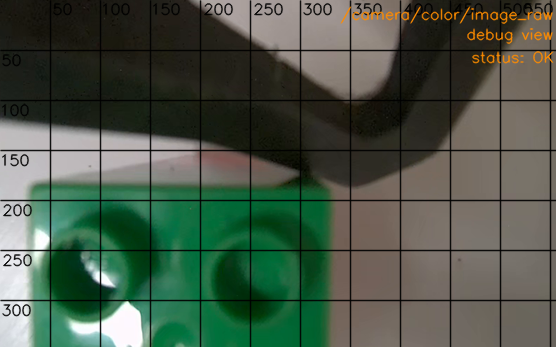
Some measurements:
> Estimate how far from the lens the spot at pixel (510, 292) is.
156 millimetres
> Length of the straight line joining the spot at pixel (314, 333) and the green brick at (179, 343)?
16 millimetres
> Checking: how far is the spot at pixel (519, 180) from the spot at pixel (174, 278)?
133 millimetres
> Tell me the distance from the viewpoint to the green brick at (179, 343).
57 millimetres
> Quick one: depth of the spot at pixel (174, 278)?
56 millimetres
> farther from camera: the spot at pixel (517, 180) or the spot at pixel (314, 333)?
The spot at pixel (517, 180)
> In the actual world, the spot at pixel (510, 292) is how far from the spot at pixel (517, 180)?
32 millimetres
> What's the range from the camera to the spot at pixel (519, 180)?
158 millimetres
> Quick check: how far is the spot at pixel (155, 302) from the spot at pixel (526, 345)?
138 millimetres
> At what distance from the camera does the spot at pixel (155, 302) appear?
56 millimetres
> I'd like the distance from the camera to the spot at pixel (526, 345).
156 millimetres
